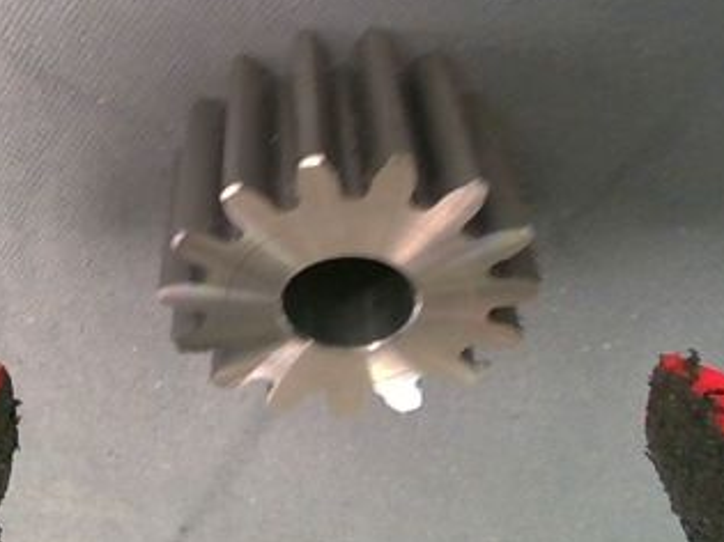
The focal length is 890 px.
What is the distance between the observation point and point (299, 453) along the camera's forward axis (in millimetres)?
163

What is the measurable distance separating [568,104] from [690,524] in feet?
0.163

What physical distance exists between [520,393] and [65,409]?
77mm

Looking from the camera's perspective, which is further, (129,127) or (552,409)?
(552,409)

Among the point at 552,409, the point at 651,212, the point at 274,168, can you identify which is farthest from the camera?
the point at 552,409

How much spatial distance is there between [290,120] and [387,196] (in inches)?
0.57

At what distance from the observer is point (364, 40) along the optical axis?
0.102 meters

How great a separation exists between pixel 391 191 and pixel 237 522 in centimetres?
11.0

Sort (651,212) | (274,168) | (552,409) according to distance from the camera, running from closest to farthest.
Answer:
(274,168) → (651,212) → (552,409)

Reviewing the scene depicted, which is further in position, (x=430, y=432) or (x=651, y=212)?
(x=430, y=432)

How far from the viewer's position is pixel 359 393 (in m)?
0.111

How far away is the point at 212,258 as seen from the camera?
93mm

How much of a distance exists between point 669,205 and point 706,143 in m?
0.011

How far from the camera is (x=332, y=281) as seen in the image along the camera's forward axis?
0.106m

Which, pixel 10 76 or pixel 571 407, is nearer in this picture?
pixel 10 76

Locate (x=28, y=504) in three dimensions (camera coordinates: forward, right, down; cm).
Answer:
(17.0, -6.4, 4.5)

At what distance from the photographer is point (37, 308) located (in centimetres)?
13.1

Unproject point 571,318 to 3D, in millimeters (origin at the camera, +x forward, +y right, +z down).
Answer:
(142, 32, 7)

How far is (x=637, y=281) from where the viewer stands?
0.138 m

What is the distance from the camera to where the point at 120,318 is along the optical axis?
134mm

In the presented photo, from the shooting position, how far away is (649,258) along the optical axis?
134 millimetres

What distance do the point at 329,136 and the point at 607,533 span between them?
0.425ft

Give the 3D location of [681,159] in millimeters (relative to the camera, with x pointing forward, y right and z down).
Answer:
(121, 42, -15)
